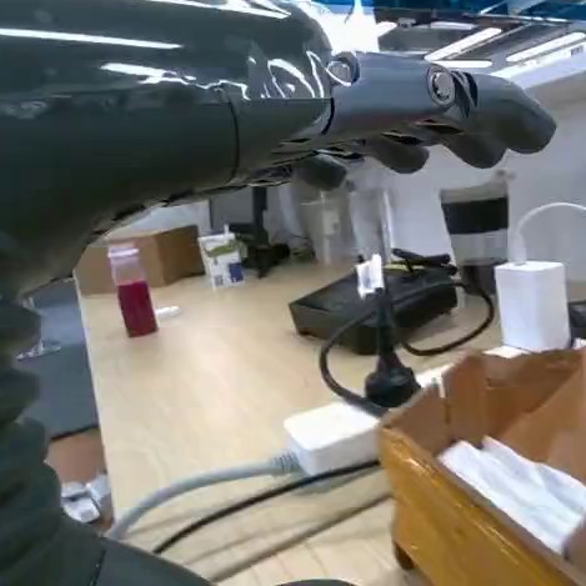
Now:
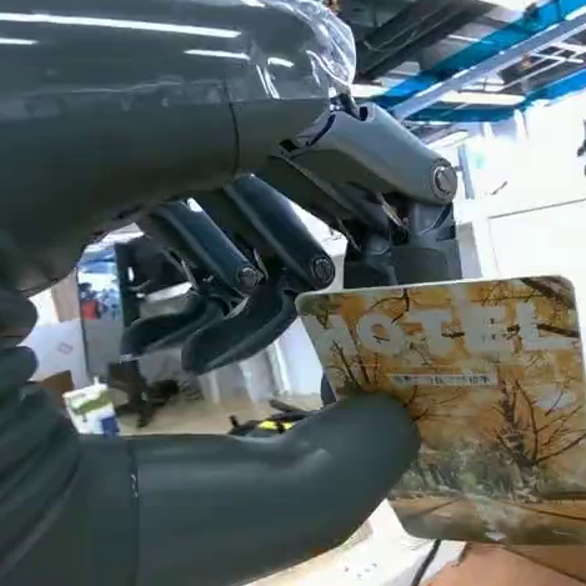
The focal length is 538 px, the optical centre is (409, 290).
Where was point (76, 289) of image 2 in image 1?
hidden
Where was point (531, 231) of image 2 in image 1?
out of view
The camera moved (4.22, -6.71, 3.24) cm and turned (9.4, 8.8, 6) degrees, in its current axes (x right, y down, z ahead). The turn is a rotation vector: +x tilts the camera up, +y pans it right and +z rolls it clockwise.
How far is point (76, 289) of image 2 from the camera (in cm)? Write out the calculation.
Match in image 1: hidden, so can't triangulate
Depth ≈ 126.8 cm
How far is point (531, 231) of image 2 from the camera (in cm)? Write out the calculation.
Match in image 1: out of view, so can't triangulate
Depth ≈ 41.9 cm
